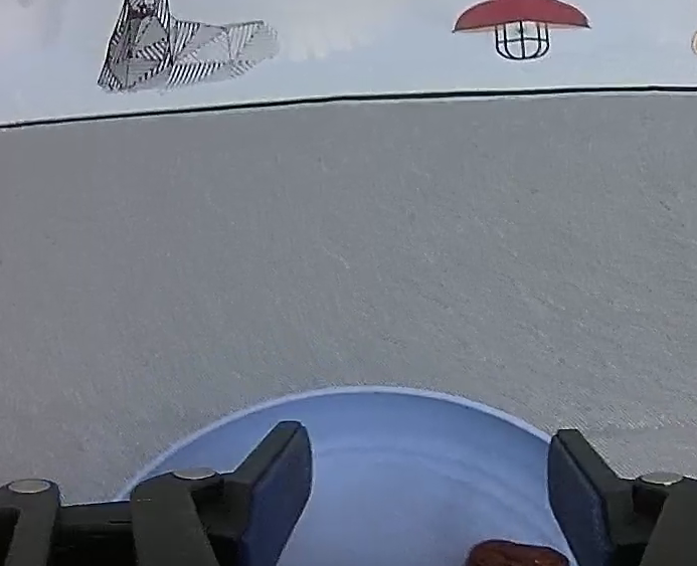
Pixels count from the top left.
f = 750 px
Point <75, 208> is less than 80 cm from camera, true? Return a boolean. true
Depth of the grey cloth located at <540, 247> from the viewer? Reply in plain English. I'd estimate 32.3 cm.
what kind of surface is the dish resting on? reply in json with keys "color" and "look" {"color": "grey", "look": "fabric-like"}
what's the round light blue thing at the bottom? a plate or shallow dish
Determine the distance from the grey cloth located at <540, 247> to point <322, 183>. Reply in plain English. Around 11.5 cm.
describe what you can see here a light blue plate sits on a grey surface, with a dark reddish-brown item partly visible on it at the bottom edge. two dark gripper fingers reach in from the bottom. along the top there's a white area with drawings, including a red dome shape over a black grid and a black line-patterned figure.
